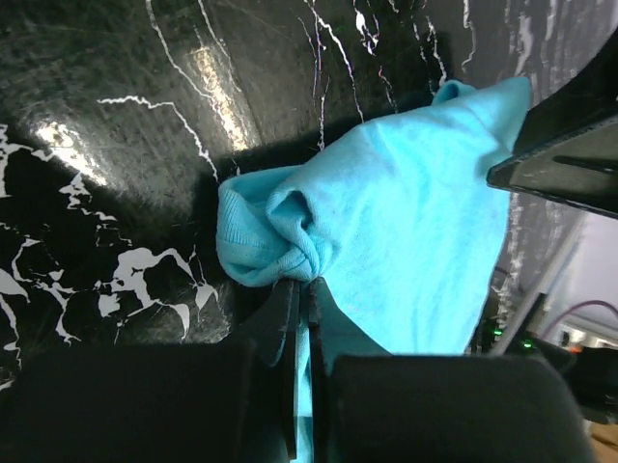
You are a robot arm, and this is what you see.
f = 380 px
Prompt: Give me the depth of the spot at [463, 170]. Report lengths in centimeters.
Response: Roughly 21.4 cm from the viewpoint.

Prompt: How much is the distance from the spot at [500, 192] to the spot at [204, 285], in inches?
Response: About 8.1 in, straight-line.

